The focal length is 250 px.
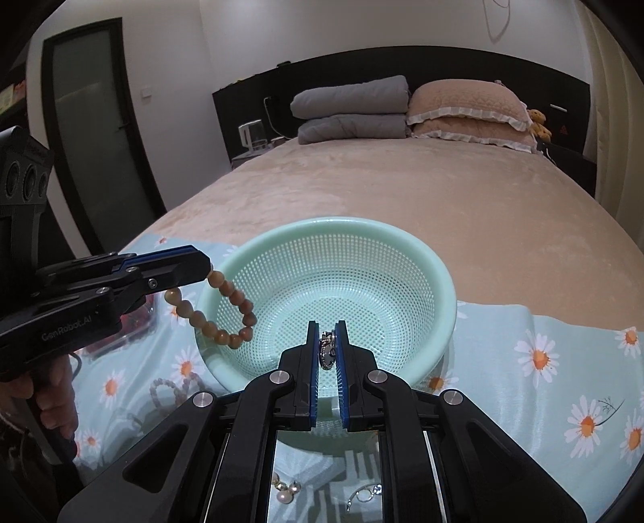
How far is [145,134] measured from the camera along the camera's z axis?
1.269 metres

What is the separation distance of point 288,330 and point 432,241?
0.780 feet

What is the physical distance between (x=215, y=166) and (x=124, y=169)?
899 millimetres

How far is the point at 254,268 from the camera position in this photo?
25.4 centimetres

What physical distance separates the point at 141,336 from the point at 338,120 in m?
1.242

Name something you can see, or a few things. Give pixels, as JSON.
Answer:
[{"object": "brown bead bracelet", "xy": [226, 314]}]

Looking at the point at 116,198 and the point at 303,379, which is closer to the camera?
the point at 303,379

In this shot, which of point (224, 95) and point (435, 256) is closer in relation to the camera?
point (435, 256)

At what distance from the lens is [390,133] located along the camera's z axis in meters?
1.057

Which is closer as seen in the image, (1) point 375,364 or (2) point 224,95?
(1) point 375,364

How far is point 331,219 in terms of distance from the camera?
0.266 meters

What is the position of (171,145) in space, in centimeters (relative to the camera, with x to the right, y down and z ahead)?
(-116.8, -95.6, 151.2)

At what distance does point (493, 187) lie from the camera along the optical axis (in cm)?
46.4

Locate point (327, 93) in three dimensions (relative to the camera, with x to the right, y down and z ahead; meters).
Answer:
(0.036, -0.907, 1.059)

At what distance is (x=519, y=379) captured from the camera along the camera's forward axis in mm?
149

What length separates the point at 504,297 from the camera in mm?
227

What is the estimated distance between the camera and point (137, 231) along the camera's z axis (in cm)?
142.1

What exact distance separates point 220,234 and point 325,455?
435 mm
